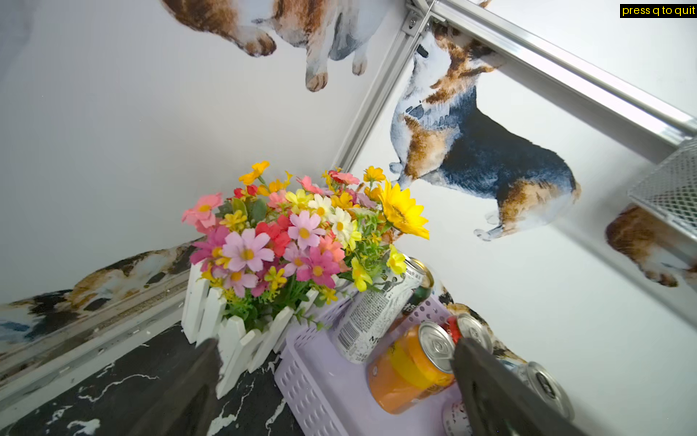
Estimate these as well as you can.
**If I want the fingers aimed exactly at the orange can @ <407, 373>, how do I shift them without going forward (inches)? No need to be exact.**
right by 3 in and down by 8 in

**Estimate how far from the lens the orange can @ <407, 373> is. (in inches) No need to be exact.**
around 11 in

